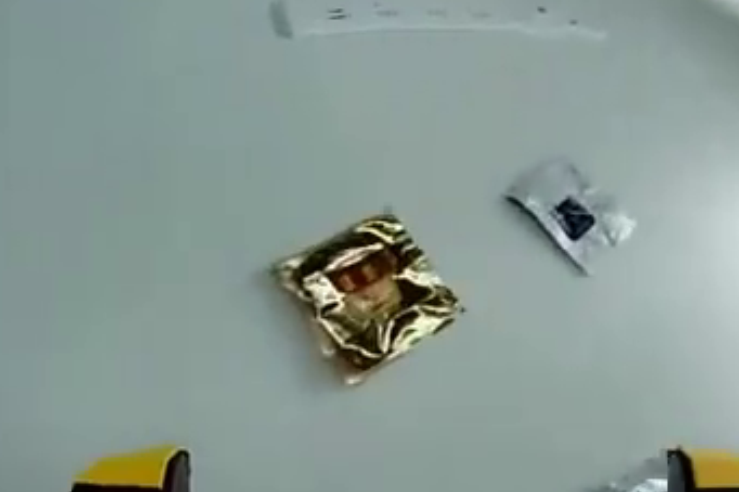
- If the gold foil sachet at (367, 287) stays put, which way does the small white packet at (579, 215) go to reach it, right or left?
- left
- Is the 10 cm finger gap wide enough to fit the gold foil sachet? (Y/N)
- Y
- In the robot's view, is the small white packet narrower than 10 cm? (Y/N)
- Y
